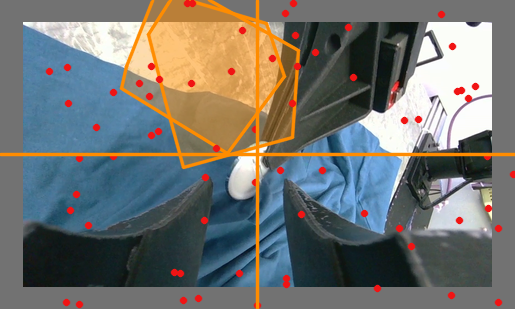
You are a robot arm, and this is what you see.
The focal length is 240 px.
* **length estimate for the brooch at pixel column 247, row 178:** 4 cm
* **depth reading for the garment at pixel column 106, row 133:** 19 cm
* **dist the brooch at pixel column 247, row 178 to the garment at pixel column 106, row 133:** 12 cm
